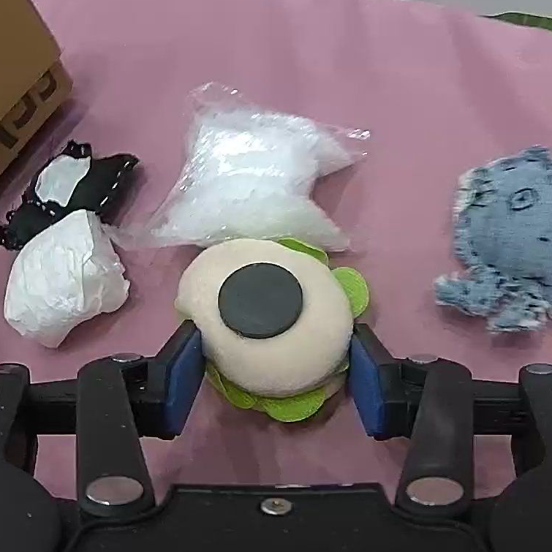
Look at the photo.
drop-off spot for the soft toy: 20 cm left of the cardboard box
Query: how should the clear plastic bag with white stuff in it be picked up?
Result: gently, so the plastic doesn't tear
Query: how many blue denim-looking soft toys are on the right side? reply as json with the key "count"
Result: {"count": 1}
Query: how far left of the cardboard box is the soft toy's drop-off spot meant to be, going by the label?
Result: 20 cm
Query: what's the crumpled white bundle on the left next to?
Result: it's next to a black fabric thing with a white patch and white stitching.
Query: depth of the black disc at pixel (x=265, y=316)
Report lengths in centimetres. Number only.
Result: 13.0
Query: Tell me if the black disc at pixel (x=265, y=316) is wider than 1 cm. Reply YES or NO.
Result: YES
